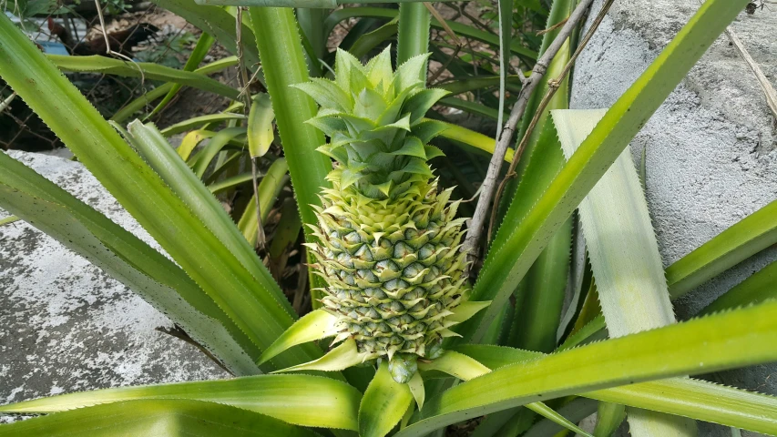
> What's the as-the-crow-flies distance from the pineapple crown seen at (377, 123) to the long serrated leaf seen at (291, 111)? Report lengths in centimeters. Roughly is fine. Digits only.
16
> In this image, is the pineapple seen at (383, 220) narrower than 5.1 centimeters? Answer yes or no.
No.
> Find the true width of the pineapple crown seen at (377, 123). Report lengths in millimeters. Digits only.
100
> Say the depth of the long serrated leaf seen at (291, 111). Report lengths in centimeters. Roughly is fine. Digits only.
54
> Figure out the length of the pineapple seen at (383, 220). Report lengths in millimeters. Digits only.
224
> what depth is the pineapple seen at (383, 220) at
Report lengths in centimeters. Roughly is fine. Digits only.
43
